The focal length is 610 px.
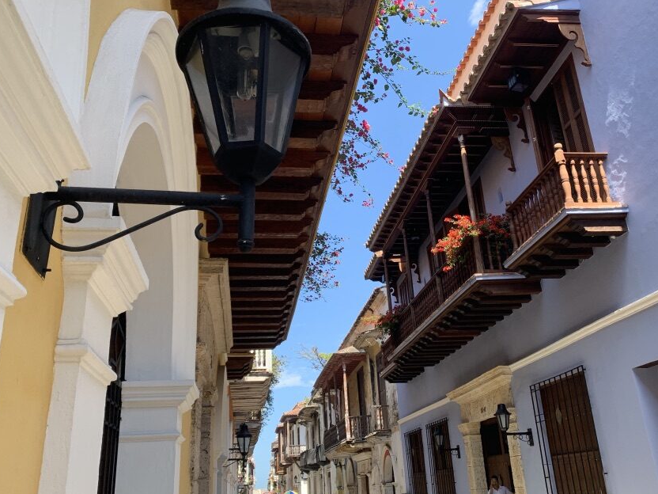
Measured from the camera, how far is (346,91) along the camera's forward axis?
3629mm

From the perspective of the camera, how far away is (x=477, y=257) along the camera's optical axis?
9.17m

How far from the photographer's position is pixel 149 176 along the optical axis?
273 centimetres

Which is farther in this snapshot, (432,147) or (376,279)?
(376,279)

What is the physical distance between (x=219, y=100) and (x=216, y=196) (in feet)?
0.76

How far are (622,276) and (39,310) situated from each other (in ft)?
23.3

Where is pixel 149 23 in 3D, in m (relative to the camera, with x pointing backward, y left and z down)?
(-1.94, 0.57, -0.71)

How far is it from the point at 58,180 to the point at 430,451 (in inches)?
552

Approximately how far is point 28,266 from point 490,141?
1023cm

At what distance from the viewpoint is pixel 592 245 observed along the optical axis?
7.45m

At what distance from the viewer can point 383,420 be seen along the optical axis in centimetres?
2018

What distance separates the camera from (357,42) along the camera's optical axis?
3259mm

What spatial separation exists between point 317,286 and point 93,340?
9.84 meters

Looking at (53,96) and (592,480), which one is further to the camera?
(592,480)

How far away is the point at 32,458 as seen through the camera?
134cm

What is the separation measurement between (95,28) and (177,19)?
165cm

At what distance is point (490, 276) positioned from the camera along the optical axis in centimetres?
892

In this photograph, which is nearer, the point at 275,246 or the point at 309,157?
the point at 309,157

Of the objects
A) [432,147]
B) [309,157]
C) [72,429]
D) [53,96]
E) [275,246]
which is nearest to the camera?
[53,96]

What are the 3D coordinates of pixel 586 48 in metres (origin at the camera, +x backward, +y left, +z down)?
(-7.99, -3.41, -2.62)

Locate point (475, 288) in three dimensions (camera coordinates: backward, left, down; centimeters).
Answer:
(-902, -217, 61)

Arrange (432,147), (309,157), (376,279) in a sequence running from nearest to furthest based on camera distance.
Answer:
(309,157), (432,147), (376,279)

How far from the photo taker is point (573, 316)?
27.0 ft
